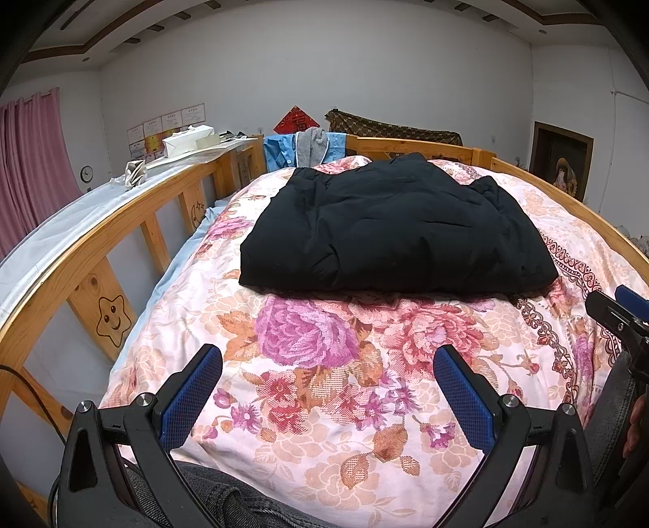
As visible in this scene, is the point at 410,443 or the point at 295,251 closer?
the point at 410,443

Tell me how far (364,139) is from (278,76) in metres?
1.697

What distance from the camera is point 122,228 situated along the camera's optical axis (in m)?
0.352

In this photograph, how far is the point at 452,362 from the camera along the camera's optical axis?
93 millimetres

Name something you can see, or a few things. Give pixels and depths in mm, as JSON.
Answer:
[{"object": "pink floral quilt", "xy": [325, 366], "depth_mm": 232}, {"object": "wooden bed rail", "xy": [122, 231], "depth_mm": 353}, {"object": "box", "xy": [187, 140], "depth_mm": 802}, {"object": "black padded jacket", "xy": [390, 231], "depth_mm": 294}]

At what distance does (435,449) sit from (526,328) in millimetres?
216

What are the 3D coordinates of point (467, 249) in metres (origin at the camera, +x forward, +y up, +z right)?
(0.282, 0.032, 0.175)

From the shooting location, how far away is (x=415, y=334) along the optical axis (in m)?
0.263

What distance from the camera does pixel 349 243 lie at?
29.9cm

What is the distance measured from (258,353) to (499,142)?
3134 mm

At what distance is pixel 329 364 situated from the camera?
9.21 inches

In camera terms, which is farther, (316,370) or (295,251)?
(295,251)

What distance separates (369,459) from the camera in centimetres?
16.2

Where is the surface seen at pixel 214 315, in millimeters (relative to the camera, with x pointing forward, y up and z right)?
(277, -49, -137)

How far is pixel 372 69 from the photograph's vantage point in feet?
5.604

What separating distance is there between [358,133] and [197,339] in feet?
7.600

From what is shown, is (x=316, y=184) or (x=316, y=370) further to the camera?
(x=316, y=184)

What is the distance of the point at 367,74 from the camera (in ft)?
5.716
